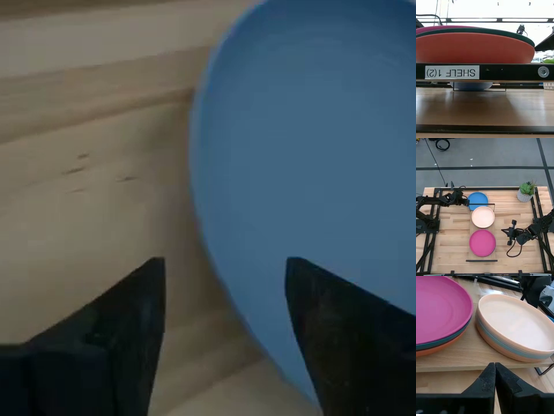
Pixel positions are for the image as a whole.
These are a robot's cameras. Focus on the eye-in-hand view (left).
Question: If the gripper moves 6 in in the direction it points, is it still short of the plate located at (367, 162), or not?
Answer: no

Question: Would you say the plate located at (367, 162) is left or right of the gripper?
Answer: right

